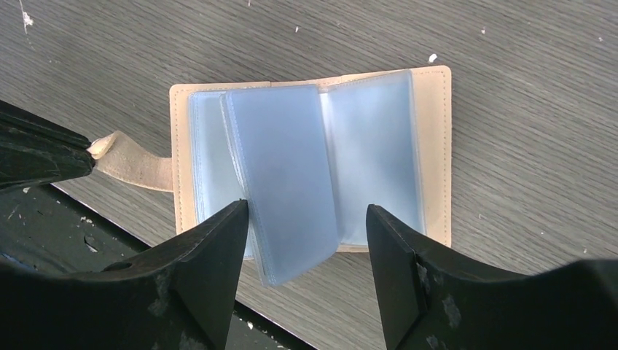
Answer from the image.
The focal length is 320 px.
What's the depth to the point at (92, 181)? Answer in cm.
22.3cm
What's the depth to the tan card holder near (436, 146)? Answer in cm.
17.6cm
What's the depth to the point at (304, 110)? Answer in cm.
17.2cm
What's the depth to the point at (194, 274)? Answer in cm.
8.4cm
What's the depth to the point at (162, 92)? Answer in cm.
20.7cm
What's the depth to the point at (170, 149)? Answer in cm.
20.9cm
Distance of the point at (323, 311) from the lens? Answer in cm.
19.9cm
